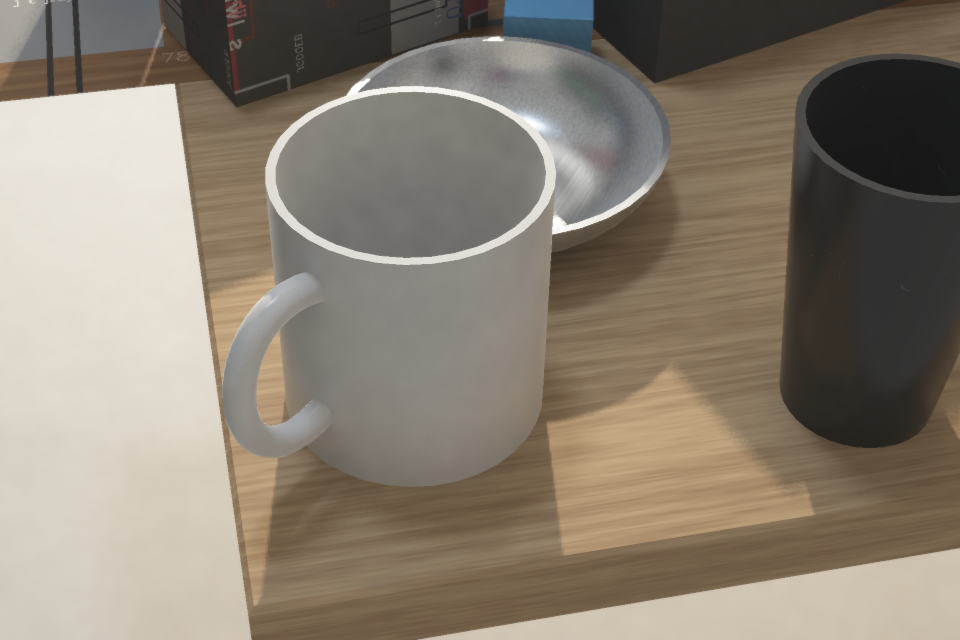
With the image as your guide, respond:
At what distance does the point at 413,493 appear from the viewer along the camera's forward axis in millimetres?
519

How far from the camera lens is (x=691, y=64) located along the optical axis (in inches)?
27.25

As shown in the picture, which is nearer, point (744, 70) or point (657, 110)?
point (657, 110)

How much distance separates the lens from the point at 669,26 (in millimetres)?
671

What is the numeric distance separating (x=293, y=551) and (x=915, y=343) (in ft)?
0.660

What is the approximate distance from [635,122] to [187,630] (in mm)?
731

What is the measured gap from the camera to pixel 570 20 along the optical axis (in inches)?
25.92

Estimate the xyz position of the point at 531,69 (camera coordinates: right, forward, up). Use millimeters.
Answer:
(21, 656, 101)

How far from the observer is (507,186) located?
0.527 m

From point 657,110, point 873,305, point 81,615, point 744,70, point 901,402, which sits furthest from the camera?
point 81,615

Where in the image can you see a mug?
(396, 326)

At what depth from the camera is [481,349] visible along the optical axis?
48.7 cm

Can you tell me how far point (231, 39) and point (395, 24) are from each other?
77 millimetres

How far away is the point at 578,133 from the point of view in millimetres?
647

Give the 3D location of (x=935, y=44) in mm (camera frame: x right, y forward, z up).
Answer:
(200, 714, 121)

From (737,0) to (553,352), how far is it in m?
0.203

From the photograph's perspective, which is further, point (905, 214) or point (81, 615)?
point (81, 615)

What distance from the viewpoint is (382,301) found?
46.7 cm
